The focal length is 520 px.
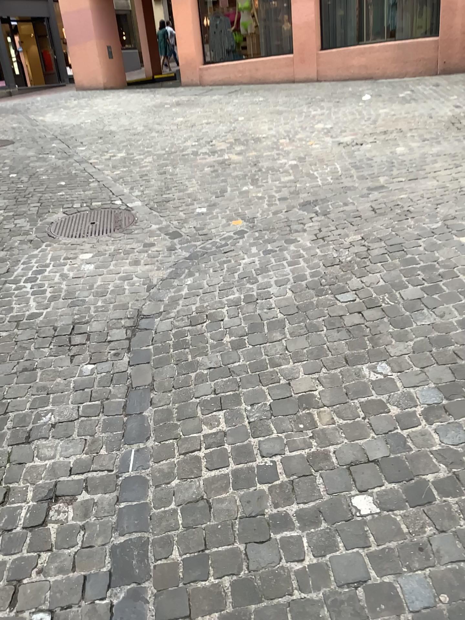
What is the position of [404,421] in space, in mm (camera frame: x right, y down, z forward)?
(646, 442, 1926)

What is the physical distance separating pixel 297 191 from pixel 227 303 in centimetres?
198

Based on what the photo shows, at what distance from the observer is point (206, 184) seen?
16.3 feet

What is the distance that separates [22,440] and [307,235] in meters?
2.25

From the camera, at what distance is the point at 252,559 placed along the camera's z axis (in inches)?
61.2

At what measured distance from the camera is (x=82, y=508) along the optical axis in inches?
71.4

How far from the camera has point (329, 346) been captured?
7.86 feet

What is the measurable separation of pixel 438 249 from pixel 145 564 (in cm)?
231

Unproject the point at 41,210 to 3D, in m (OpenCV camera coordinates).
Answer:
(-1.74, -0.84, 4.70)

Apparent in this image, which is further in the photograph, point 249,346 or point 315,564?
point 249,346

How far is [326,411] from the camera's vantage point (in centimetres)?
204

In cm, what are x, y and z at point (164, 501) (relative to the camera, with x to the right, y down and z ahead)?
(-23, 69, 180)

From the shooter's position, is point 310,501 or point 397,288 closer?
point 310,501

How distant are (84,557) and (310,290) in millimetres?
1742

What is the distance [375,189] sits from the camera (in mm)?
4316

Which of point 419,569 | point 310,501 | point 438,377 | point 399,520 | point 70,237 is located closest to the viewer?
point 419,569

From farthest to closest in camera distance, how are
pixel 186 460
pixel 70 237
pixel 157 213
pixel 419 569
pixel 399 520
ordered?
pixel 157 213 > pixel 70 237 > pixel 186 460 > pixel 399 520 > pixel 419 569

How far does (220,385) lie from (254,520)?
2.39 feet

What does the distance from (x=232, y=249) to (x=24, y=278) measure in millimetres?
1415

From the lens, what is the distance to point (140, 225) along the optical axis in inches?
165

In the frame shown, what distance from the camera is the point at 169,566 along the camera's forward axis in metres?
1.58

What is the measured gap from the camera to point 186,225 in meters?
4.09

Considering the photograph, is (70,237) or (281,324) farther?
(70,237)
